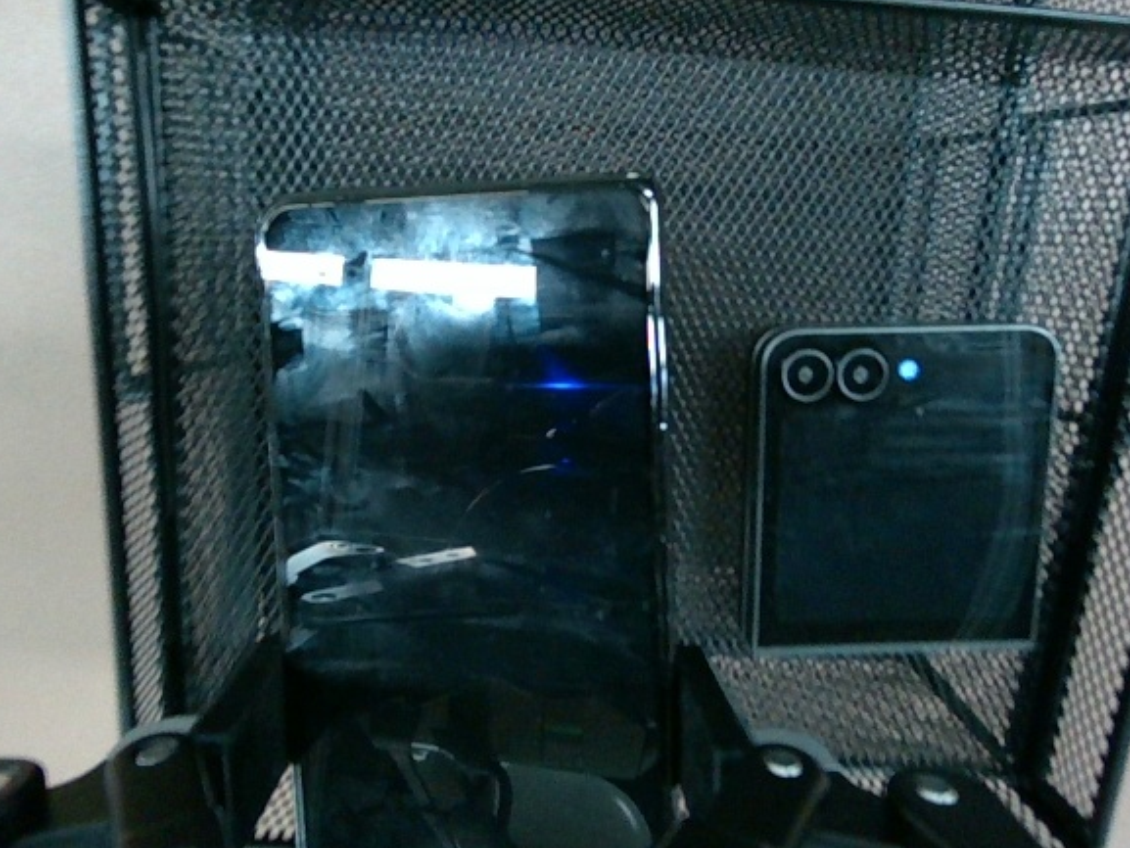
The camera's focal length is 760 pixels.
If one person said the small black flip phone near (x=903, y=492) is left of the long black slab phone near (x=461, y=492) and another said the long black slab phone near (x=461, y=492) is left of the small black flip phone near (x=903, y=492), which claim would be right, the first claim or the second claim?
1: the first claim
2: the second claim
2
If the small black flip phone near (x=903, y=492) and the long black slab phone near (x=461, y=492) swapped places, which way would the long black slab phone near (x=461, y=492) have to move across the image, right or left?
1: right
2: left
1
